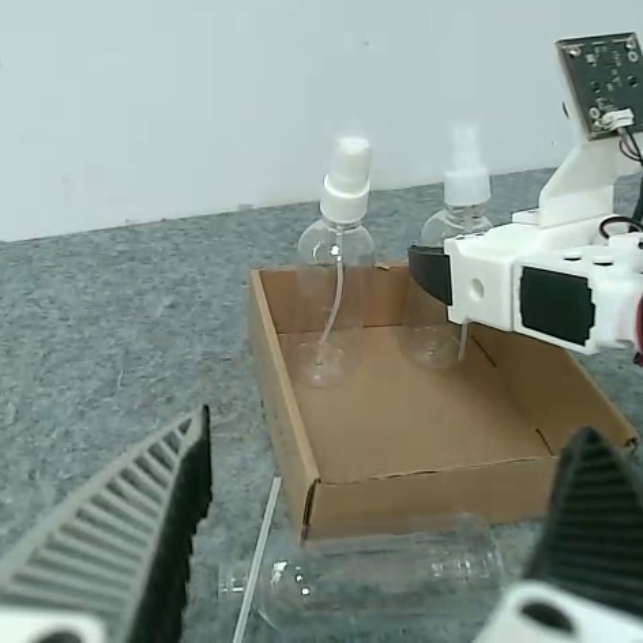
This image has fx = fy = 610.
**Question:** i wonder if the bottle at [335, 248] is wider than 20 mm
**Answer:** Yes.

